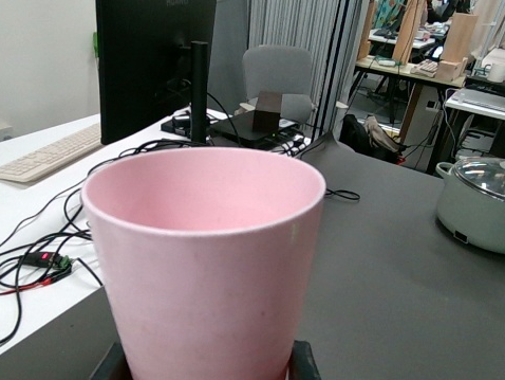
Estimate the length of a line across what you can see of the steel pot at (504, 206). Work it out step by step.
True span ≈ 21.1 cm
Edges: (504, 160), (504, 253)
Span in pixels = 253 - 160 = 93 px
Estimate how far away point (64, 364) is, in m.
0.57
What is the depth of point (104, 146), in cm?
120.9
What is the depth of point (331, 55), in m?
1.22
